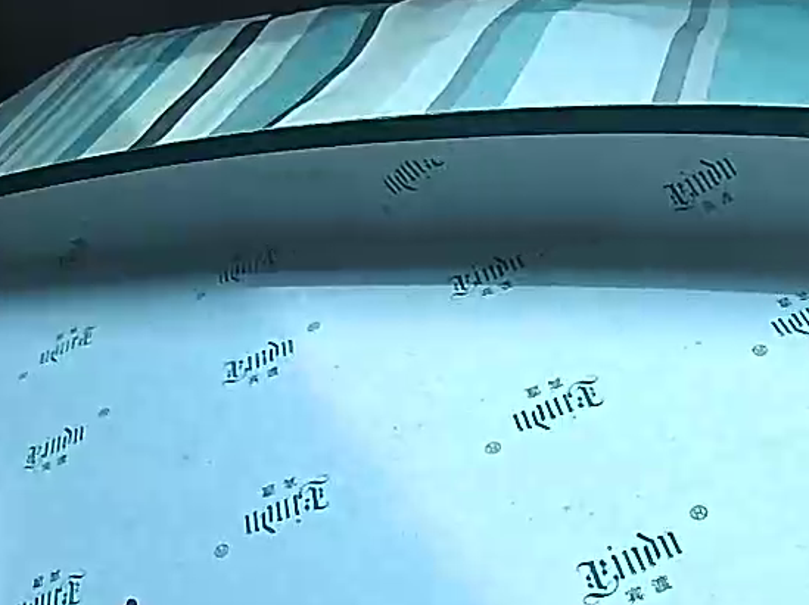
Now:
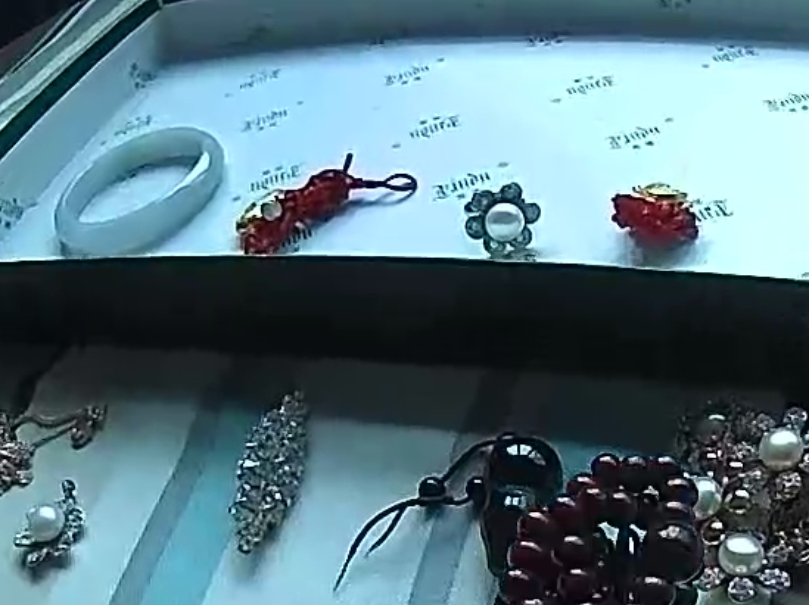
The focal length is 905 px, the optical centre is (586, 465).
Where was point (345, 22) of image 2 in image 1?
[186, 236]
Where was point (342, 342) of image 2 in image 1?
out of view
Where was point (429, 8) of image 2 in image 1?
[308, 210]
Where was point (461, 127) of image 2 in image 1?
[330, 511]
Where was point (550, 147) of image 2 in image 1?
[475, 584]
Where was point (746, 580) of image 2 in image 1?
out of view
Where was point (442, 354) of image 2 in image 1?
out of view
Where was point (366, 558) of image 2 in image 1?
out of view
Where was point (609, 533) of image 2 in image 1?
out of view
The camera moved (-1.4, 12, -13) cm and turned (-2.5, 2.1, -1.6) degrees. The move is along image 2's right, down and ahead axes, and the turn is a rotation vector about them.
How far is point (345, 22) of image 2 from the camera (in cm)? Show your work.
Match in image 1: (186, 236)
Lens distortion: too large to triangulate
Depth ≈ 36.4 cm
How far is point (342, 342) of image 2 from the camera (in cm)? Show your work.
Match in image 1: out of view, so can't triangulate
Depth ≈ 23.0 cm
